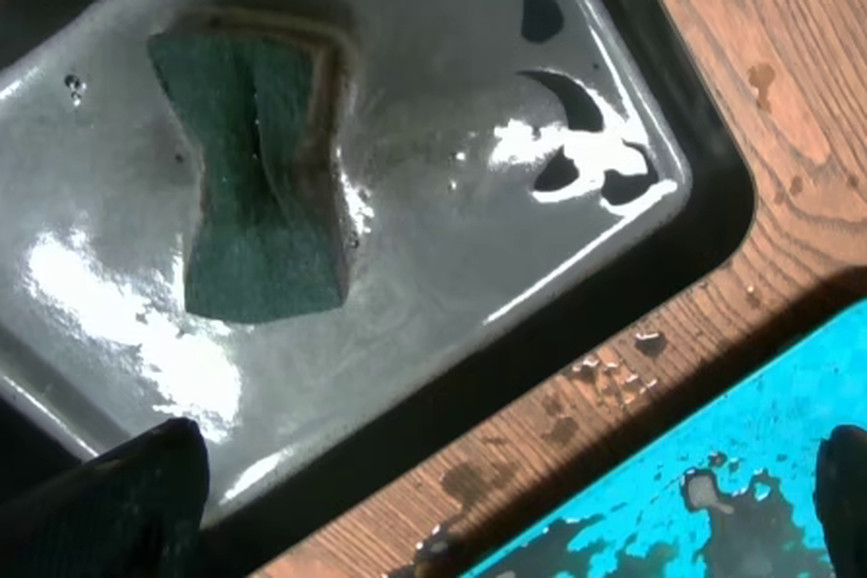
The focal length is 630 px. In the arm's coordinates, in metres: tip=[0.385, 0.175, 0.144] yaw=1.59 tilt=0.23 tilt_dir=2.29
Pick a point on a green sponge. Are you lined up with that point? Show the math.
Green sponge: at (245, 76)
Spot straight below the gripper: (441, 203)
Error right in the picture ≈ -0.056 m
Error up in the picture ≈ 0.048 m
Picture right, in the arm's axes = (cos(yaw), sin(yaw)) = (cos(1.59), sin(1.59)) = (-0.019, 1.000)
Picture up, in the arm's axes = (-sin(yaw), cos(yaw)) = (-1.000, -0.019)
Move = error right × picture right + error up × picture up = -0.056 × (-0.019, 1.000) + 0.048 × (-1.000, -0.019) = (-0.047, -0.057) m
New position = tip + move = (0.385, 0.175) + (-0.047, -0.057) = (0.338, 0.118) m
Length of the move = √((-0.047)² + (-0.057)²) = 0.074 m
Lined up (within 0.02 m)? 0.074 ≥ 0.02, so no
